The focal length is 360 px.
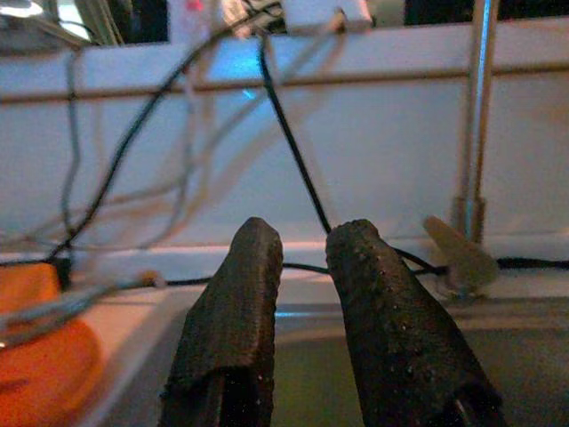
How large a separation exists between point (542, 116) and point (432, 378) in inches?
14.71

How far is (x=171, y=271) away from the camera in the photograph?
0.380 m

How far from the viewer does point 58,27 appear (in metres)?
0.313

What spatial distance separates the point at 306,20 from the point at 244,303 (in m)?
0.286

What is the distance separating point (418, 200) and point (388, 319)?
0.992 ft

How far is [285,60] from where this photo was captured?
310 millimetres

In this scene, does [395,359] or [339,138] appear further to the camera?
[339,138]

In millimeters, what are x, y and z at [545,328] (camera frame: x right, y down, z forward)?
(212, 101, 286)

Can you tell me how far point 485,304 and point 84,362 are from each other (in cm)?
31.9

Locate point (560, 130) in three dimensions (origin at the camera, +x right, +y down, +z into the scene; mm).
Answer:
(264, -70, 338)

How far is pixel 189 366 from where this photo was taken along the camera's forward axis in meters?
0.060

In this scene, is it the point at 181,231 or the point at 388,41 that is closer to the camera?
the point at 388,41

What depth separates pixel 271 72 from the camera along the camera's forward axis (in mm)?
314

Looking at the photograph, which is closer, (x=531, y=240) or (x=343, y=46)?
(x=343, y=46)

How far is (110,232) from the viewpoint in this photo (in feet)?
1.241

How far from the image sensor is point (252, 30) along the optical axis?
325mm

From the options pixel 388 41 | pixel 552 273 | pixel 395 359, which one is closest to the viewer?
pixel 395 359

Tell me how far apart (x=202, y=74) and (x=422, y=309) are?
30.1cm

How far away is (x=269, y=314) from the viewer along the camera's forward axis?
0.232ft

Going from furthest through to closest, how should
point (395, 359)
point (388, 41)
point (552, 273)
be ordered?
point (552, 273) → point (388, 41) → point (395, 359)

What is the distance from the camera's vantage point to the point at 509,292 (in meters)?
0.330

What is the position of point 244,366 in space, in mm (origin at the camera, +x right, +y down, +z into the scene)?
(-6, 26, 58)

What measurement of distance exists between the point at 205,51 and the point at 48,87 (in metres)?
0.156
